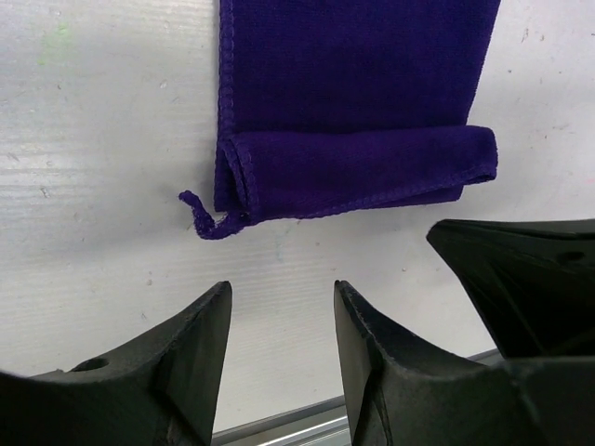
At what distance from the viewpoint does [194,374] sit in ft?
0.31

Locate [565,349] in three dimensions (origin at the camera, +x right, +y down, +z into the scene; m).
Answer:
(0.106, 0.050, 0.145)

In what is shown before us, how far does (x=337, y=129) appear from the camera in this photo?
0.607 feet

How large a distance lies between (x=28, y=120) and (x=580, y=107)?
0.33 m

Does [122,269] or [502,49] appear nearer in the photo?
[122,269]

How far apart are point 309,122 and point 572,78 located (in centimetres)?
19.3

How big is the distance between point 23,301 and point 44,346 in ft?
0.09

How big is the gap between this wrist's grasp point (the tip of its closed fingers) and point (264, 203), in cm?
3.8

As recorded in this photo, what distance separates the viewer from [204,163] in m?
0.17

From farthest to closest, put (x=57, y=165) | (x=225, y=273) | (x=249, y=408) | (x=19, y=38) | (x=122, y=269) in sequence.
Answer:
1. (x=249, y=408)
2. (x=225, y=273)
3. (x=122, y=269)
4. (x=57, y=165)
5. (x=19, y=38)

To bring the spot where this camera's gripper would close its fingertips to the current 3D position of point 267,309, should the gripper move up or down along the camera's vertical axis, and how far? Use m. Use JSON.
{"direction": "down", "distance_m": 0.027}

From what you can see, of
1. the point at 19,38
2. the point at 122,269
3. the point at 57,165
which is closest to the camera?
the point at 19,38

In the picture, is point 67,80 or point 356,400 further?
point 67,80

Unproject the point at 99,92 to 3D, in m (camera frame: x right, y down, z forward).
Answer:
(-0.082, -0.054, 0.144)

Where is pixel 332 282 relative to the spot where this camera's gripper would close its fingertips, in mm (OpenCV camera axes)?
(27, 12, 87)

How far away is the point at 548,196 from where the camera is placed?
0.28 m

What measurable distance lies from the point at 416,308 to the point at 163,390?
23.9 centimetres

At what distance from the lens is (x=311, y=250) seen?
21.8 cm

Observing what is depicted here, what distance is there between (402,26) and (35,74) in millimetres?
159

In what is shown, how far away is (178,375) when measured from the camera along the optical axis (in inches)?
3.18

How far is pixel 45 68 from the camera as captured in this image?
0.14 m

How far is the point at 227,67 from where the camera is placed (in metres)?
0.15

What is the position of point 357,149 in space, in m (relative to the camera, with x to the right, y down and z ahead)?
(0.026, -0.037, 0.175)

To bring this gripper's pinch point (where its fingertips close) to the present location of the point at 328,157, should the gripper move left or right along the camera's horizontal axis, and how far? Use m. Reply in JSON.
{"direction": "right", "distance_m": 0.020}

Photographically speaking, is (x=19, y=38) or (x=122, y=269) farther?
(x=122, y=269)

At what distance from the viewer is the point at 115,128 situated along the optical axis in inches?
5.98

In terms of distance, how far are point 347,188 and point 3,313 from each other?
171 millimetres
